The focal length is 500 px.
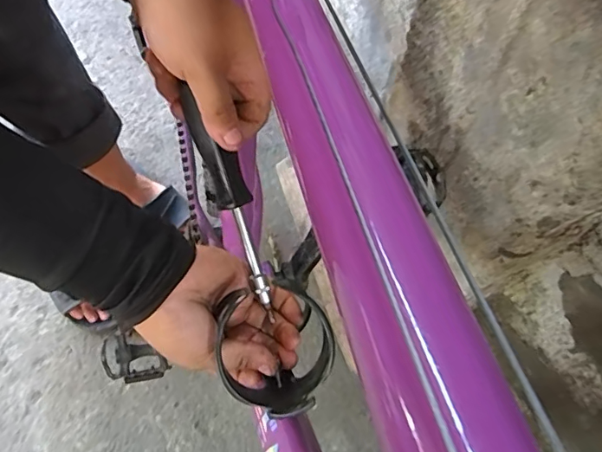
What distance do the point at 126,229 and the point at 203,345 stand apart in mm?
86

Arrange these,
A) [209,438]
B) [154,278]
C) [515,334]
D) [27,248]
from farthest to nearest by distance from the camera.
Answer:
[209,438], [515,334], [154,278], [27,248]

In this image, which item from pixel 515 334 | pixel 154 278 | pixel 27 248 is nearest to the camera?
pixel 27 248

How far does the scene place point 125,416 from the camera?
79.9cm

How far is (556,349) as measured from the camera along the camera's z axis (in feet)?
1.913

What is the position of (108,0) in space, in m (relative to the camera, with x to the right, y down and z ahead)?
(-0.451, -0.529, 1.167)

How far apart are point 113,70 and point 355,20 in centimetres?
65.4

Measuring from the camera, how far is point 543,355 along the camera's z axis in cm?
61.5

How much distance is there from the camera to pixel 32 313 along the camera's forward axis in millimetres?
862

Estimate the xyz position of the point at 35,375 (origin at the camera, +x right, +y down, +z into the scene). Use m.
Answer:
(-0.441, 0.248, 0.827)

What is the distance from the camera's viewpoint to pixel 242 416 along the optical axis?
2.593 feet

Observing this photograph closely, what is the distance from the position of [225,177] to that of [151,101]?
80.8 cm

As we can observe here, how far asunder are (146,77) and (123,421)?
0.686 meters

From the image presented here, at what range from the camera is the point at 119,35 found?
113.4cm

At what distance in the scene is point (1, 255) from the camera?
0.847ft

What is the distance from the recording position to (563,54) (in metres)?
0.296

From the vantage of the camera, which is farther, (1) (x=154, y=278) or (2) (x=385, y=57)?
(2) (x=385, y=57)

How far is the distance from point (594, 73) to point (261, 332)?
26.9cm

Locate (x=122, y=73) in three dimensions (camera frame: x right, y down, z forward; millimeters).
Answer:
(-393, -337, 1096)

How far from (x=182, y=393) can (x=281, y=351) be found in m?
0.542

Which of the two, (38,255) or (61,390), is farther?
(61,390)

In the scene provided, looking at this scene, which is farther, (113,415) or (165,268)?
(113,415)

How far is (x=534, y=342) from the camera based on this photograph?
62.3cm
